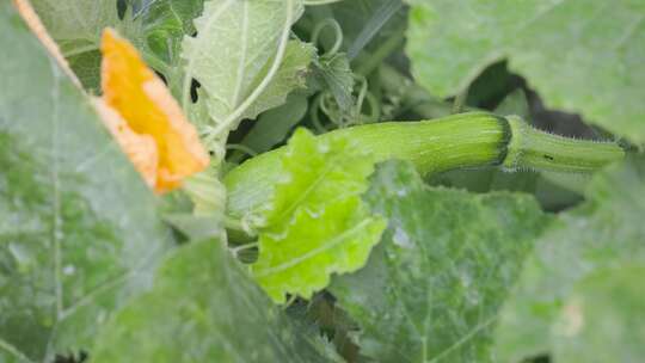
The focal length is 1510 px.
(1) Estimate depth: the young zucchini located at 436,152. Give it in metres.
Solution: 0.908
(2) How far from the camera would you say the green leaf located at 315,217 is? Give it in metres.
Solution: 0.813
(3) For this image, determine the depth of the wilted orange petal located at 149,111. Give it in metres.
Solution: 0.773
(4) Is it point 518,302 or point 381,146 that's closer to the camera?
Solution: point 518,302
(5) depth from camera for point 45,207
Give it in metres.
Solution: 0.765
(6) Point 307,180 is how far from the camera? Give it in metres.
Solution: 0.820
